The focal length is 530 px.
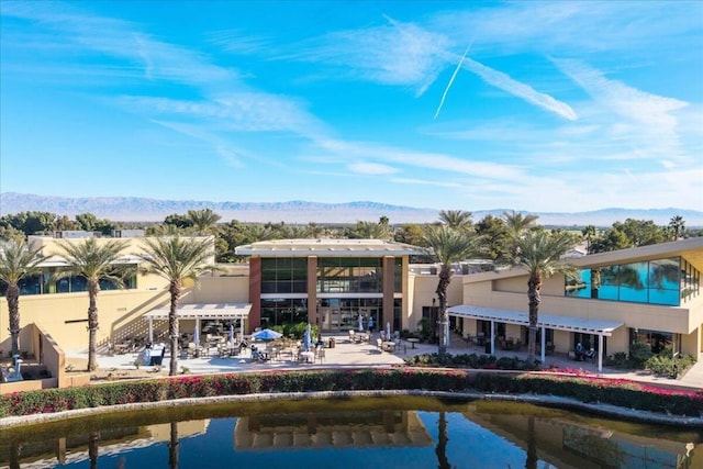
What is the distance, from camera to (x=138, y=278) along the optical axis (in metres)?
31.7

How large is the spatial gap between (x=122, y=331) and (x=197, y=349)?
5993 mm

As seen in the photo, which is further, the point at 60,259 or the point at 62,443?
the point at 60,259

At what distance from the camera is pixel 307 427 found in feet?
66.7

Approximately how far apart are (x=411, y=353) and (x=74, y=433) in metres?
16.3

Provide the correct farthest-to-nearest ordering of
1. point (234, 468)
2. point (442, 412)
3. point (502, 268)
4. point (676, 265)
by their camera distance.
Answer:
point (502, 268)
point (676, 265)
point (442, 412)
point (234, 468)

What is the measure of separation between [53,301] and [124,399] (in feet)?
32.7

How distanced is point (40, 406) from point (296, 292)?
15.7 meters

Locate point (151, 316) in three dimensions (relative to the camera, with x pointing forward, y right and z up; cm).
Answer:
(2925, -1114, -458)

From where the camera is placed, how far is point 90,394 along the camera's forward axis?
69.6ft

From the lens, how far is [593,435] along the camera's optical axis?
19.5 metres

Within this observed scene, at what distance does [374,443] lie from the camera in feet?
62.7

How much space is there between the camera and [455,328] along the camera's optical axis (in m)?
34.4

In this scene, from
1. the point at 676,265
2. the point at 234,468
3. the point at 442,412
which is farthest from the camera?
the point at 676,265

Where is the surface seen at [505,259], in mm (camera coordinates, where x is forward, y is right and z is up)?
(27328, 8016, -1312)

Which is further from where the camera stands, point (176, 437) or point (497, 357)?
point (497, 357)

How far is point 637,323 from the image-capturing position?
26141 millimetres

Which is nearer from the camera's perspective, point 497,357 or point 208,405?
point 208,405

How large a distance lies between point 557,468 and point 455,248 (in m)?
12.0

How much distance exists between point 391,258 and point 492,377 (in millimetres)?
11747

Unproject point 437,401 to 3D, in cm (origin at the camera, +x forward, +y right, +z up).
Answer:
(2283, 374, -724)

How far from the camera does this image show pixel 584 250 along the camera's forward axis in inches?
2025

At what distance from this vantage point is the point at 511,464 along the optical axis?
57.1 ft
